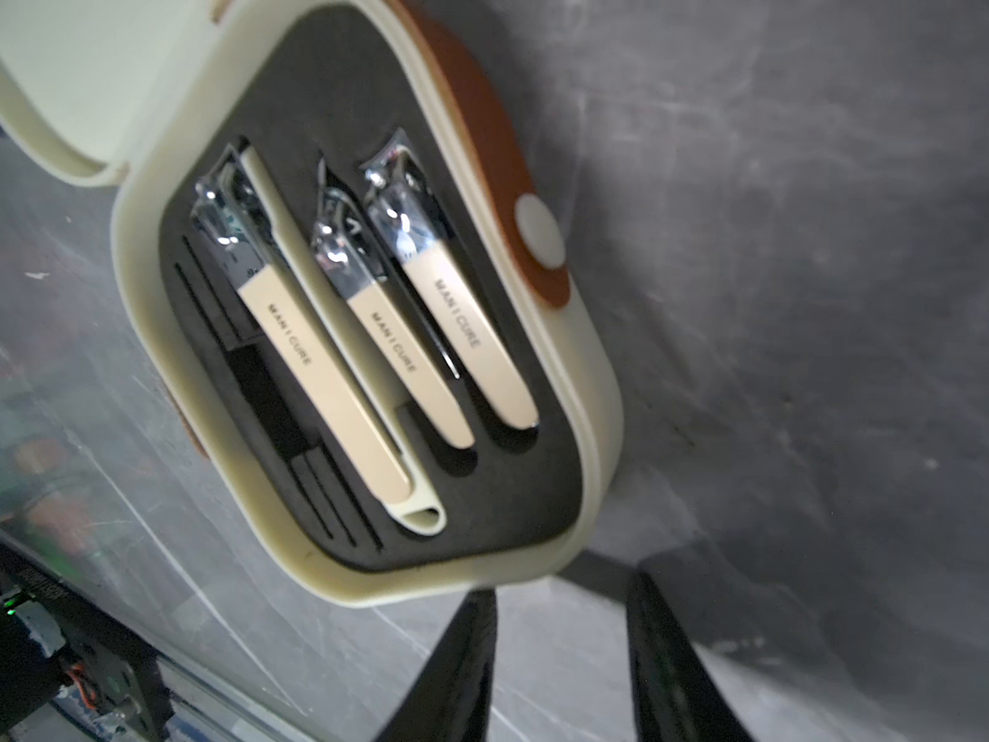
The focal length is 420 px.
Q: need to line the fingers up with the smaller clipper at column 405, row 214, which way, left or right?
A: Left
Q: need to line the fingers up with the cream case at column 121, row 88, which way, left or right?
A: Left
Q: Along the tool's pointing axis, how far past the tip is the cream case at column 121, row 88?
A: 3.8 centimetres
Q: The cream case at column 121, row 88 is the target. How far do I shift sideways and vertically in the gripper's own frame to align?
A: 8.9 centimetres left, 9.7 centimetres up
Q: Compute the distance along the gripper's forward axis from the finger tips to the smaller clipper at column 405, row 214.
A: 0.9 centimetres
